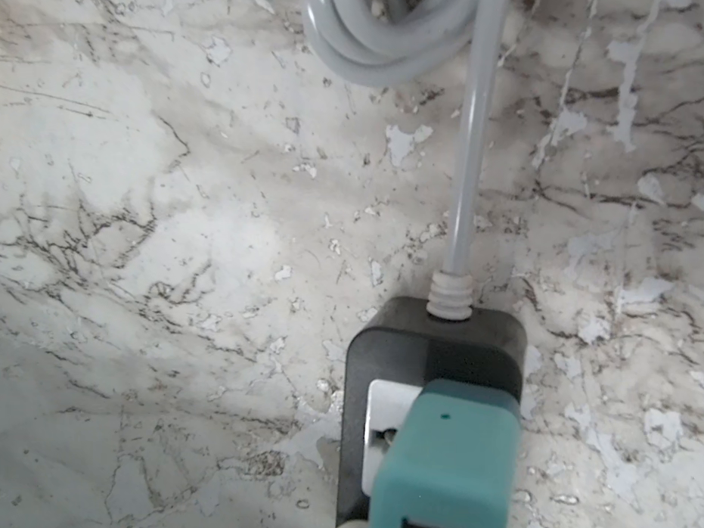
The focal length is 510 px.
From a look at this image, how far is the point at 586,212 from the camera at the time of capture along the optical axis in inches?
5.62

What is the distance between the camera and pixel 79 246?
0.671 ft

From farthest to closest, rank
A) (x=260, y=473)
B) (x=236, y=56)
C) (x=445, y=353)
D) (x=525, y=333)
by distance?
(x=260, y=473), (x=236, y=56), (x=525, y=333), (x=445, y=353)

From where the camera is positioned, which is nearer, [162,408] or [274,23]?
[274,23]

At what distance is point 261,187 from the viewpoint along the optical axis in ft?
0.580

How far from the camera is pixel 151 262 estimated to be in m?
0.196

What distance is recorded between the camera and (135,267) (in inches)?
7.79

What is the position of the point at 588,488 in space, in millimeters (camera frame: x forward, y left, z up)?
(154, -79, -69)

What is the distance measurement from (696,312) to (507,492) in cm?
9.1

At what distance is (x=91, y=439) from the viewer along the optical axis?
0.716 ft

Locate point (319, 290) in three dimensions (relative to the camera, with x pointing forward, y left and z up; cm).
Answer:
(17.6, 0.9, -0.9)

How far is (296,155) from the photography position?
0.171m

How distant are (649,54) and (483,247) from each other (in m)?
0.068

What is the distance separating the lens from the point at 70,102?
0.642 ft

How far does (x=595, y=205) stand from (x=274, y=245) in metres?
0.104

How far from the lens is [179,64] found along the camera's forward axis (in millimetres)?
180

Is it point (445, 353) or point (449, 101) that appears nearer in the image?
point (445, 353)

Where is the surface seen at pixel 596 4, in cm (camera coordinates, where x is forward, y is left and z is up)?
(13.4, -6.8, 6.7)

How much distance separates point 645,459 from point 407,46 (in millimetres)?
135

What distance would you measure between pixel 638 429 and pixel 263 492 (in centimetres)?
13.6

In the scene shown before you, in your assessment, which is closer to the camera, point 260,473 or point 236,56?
point 236,56

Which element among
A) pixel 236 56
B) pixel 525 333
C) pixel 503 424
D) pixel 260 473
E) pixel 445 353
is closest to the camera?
pixel 503 424

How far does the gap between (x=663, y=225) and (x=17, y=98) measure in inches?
8.66
